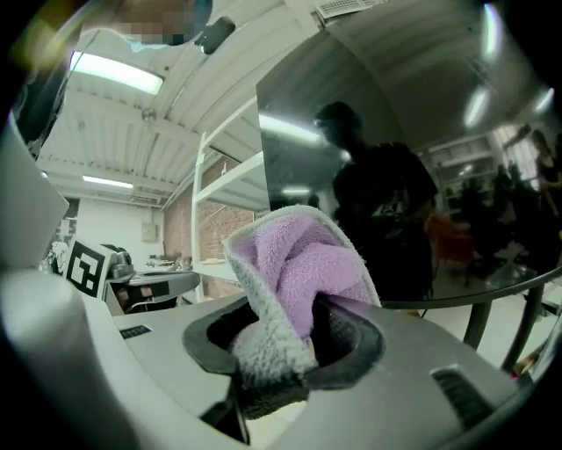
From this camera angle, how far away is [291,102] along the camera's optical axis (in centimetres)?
26.4

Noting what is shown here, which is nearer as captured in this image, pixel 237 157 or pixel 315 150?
pixel 315 150

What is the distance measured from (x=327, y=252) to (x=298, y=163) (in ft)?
0.764

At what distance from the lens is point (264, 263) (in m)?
0.081

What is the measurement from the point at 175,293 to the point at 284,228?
0.671 feet

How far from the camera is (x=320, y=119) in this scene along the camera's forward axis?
222 millimetres

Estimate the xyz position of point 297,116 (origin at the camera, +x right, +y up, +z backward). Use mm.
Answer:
(31, 252, -256)

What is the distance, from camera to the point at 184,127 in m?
1.558

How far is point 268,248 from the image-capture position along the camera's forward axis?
0.083 m

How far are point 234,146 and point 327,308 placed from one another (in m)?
1.152

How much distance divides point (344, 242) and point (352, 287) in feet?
0.112

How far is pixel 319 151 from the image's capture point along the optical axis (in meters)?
0.232

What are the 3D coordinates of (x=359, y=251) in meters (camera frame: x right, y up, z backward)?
(0.122, -0.042, -0.196)

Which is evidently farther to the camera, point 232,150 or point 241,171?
point 232,150

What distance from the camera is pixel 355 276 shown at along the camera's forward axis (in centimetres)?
8.5

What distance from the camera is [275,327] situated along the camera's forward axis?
2.38 inches

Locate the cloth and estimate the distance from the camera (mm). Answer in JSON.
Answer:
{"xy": [302, 272], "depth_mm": 81}

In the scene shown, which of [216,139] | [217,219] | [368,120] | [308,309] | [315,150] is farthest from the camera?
[217,219]
